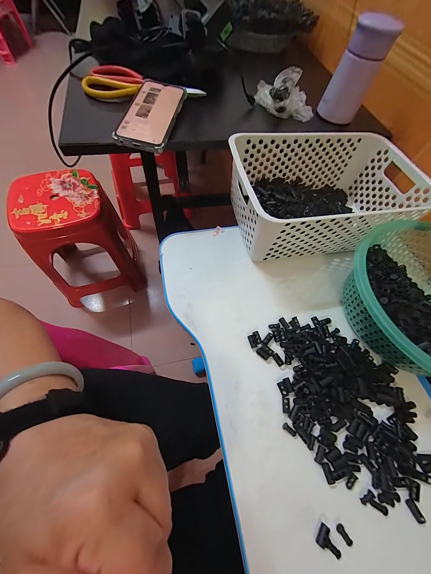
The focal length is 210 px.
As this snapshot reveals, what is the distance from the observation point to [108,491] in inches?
3.98

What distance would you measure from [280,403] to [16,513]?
0.815ft

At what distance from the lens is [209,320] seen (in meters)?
0.318

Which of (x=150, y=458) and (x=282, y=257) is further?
(x=282, y=257)

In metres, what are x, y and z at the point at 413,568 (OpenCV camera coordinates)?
(0.198, 0.282, 0.211)

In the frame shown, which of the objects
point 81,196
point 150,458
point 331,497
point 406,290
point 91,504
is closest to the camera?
point 91,504

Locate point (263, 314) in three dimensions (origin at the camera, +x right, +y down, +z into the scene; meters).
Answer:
(0.073, 0.043, 0.324)

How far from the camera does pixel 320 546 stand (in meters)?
0.211

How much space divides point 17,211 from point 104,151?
0.508 metres

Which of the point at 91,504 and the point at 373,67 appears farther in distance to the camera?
the point at 373,67

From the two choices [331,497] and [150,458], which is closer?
[150,458]

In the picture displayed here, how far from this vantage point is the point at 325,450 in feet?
0.816

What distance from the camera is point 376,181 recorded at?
1.396ft

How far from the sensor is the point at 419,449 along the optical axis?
259 millimetres

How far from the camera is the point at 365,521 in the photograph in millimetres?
224

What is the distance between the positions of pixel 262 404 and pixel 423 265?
14.61 inches

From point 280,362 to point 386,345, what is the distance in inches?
5.28

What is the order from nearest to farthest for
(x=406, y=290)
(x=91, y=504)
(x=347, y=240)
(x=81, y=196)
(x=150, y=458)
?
(x=91, y=504) → (x=150, y=458) → (x=406, y=290) → (x=347, y=240) → (x=81, y=196)

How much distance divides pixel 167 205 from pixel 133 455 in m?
0.592

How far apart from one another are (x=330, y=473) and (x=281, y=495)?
2.41 inches

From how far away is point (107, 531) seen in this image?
9.5cm

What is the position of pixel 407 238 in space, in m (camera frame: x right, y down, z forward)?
(0.316, -0.079, 0.346)

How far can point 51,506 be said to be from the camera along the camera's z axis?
0.096 meters
